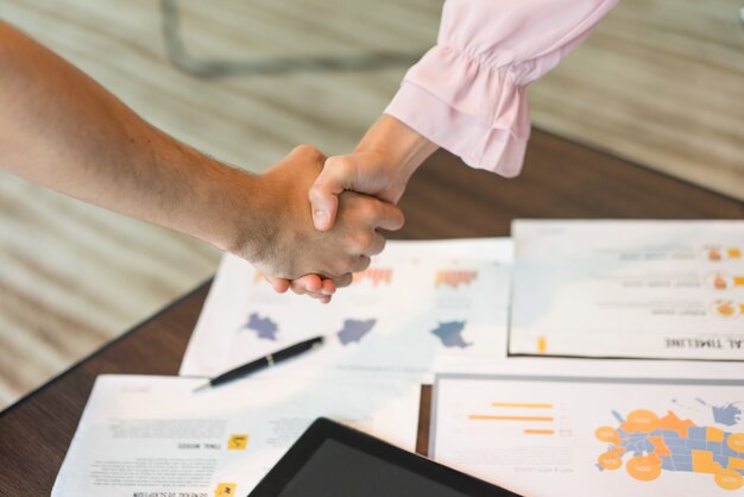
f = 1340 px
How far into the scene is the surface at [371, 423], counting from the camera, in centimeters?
114.5 centimeters
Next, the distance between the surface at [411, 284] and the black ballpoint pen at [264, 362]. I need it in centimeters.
16.4 centimeters
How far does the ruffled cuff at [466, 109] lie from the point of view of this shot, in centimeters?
122.7 centimeters
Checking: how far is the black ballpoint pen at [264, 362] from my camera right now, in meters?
1.221 meters
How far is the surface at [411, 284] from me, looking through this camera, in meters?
1.282 meters
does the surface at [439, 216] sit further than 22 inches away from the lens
Yes
